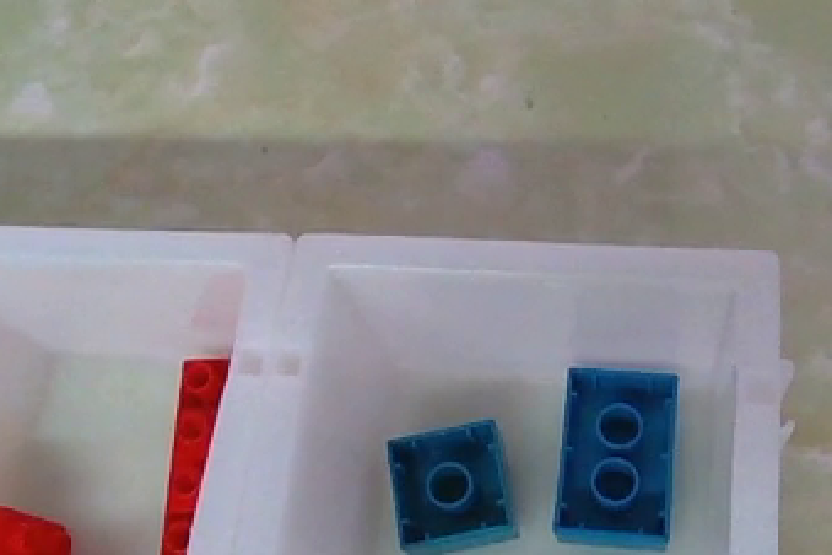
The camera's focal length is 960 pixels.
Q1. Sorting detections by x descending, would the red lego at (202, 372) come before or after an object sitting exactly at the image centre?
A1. after

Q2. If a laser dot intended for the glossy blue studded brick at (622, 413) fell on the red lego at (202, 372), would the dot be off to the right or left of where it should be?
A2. left

